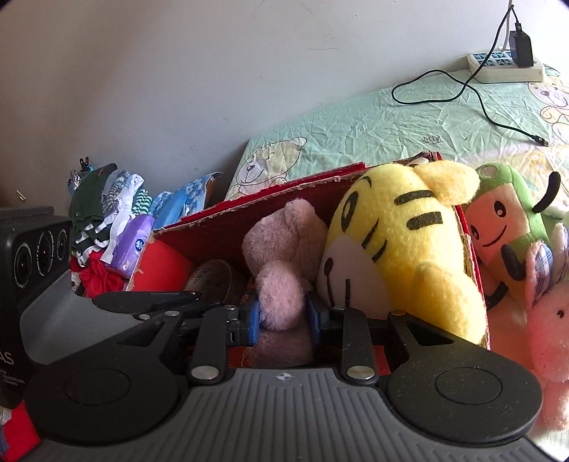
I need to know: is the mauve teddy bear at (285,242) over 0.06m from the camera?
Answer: yes
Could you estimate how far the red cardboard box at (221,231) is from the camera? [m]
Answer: about 0.253m
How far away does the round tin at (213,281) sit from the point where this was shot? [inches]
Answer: about 12.2in
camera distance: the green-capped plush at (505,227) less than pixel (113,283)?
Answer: yes
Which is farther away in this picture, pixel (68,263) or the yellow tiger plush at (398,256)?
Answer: pixel (68,263)
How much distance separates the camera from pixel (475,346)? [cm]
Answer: about 5.7cm
